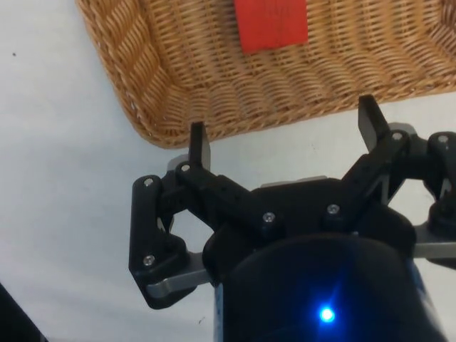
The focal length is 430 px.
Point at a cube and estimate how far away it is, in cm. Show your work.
Pixel: (272, 23)
Edge pixels: (238, 26), (307, 26)
Span in pixels = 307 - 238 = 69 px
Real span ≈ 4.9 cm
Depth = focal length * real span / span in pixels = 430 * 4.9 / 69 = 30.5 cm
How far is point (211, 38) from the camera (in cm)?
36.9
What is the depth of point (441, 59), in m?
0.35
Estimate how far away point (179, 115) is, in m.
0.38
